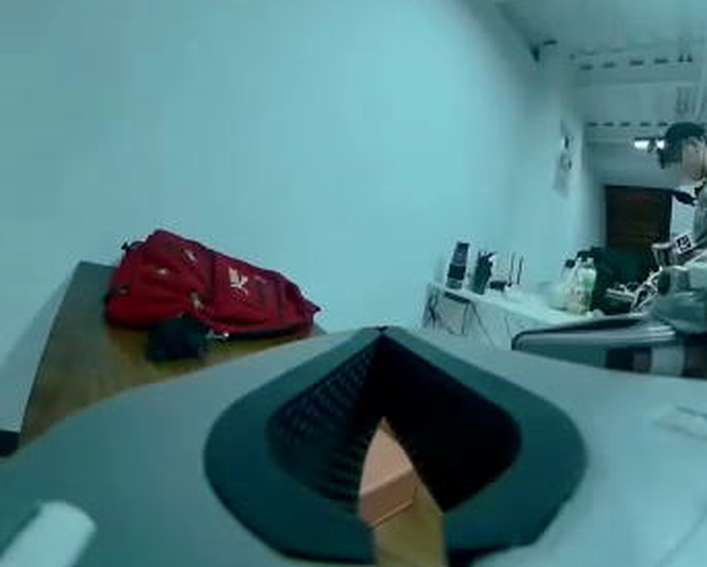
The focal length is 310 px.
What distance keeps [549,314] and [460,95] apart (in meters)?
1.223

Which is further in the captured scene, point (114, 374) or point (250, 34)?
point (250, 34)

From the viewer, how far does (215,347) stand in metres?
0.599

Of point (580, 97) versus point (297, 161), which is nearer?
point (297, 161)

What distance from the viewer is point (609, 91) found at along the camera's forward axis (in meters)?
2.217

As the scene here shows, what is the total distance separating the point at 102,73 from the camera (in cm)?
55.1

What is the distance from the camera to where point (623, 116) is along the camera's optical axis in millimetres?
2618

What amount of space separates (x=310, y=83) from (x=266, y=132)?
245mm

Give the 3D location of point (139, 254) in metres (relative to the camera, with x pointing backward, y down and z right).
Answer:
(-0.656, -0.041, -0.497)

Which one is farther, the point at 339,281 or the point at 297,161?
the point at 339,281

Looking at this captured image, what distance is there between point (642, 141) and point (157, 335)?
4689 mm

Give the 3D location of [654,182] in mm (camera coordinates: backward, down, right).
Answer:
(-3348, -1160, 4514)

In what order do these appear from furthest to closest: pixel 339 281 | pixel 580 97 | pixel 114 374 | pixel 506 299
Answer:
pixel 580 97 → pixel 506 299 → pixel 339 281 → pixel 114 374

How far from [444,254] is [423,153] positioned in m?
0.587

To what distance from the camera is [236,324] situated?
65.9 centimetres

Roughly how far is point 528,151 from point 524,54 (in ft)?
2.594

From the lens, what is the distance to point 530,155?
2.063 meters

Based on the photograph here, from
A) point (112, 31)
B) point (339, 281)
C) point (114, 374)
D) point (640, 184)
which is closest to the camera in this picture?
point (114, 374)

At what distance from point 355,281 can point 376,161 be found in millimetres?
512

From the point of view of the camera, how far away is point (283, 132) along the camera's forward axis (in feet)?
3.032

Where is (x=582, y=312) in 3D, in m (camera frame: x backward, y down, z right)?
(-1.370, 0.205, 1.113)

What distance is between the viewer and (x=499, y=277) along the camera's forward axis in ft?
6.241

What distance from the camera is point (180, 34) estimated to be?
0.617 metres
